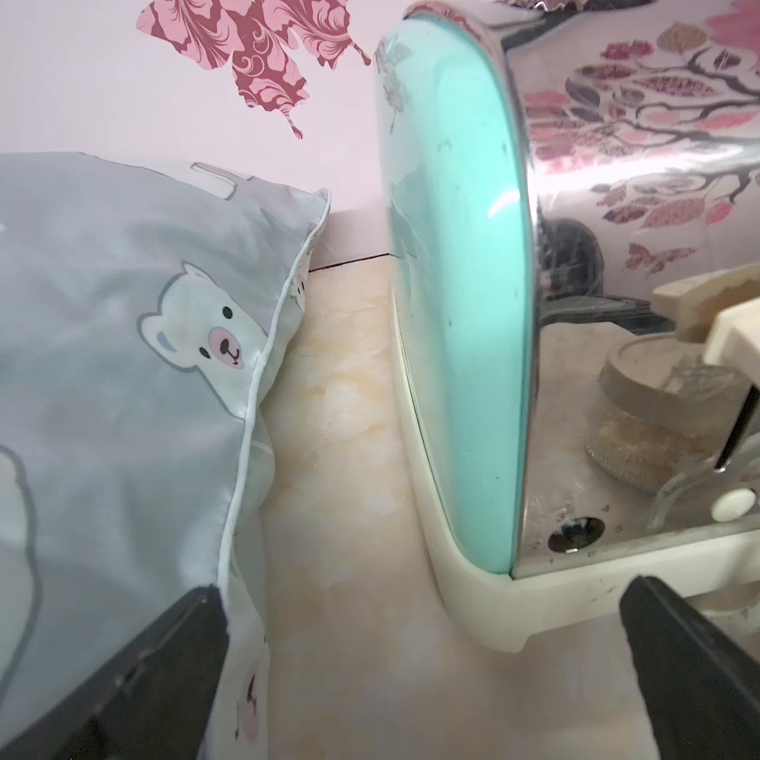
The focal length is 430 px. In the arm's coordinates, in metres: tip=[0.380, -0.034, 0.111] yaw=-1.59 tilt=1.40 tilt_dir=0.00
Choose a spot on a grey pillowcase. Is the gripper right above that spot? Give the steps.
Grey pillowcase: pixel (63, 296)
Where the gripper would land: (455, 758)
Gap right in the image ≈ -0.128 m
Gap up in the image ≈ 0.088 m
Image right, in the arm's axes = (cos(yaw), sin(yaw)) = (cos(-1.59), sin(-1.59)) = (-0.019, -1.000)
Image up, in the arm's axes = (-sin(yaw), cos(yaw)) = (1.000, -0.019)
Move = gap right * image right + gap up * image up = -0.128 * (-0.019, -1.000) + 0.088 * (1.000, -0.019) = (0.090, 0.126) m
Target = tip + move = (0.380, -0.034) + (0.090, 0.126) = (0.470, 0.092) m
Distance to move = sqrt(0.090^2 + 0.126^2) = 0.155 m
Lined up (within 0.02 m)? 0.155 >= 0.02, so no
